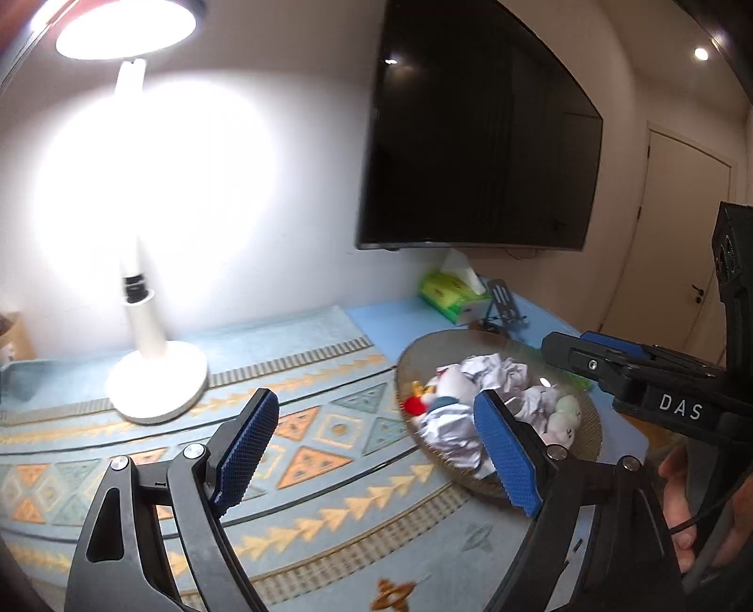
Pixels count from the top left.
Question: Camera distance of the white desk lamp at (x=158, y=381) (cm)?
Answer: Approximately 29.6 cm.

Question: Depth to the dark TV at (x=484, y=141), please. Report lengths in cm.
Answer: Around 40.3 cm.

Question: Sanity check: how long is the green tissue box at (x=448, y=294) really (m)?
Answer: Maybe 0.153 m.

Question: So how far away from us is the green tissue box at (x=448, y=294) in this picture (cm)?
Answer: Around 56.5 cm.

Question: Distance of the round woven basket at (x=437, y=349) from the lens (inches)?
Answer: It's 14.9 in away.

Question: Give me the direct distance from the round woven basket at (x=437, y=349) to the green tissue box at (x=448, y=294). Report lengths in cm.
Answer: It's about 21.4 cm.

